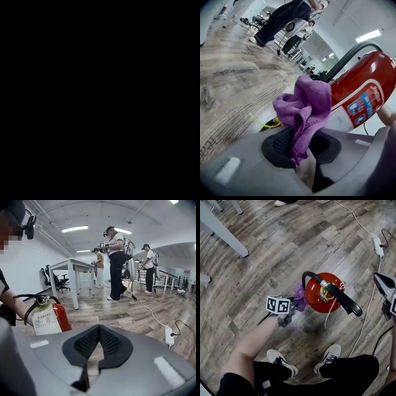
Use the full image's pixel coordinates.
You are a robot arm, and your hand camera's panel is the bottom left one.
<question>I'd like the distance from the camera to the white table at (71, 265).
A) 35.5 centimeters
B) 18.6 centimeters
C) 9.7 centimeters
D) 67.7 centimeters</question>
<answer>D</answer>
<question>Which one is deeper in the image, the spot at (119, 307) or the spot at (68, 295)?
A) the spot at (119, 307)
B) the spot at (68, 295)</question>
<answer>B</answer>
<question>Along the viewing direction, how far away is the spot at (140, 304)?
A) 45.0 centimeters
B) 64.2 centimeters
C) 130.9 centimeters
D) 91.7 centimeters</question>
<answer>D</answer>
<question>So how far away from us is the spot at (152, 312) in this picture?
A) 65.8 centimeters
B) 42.6 centimeters</question>
<answer>A</answer>
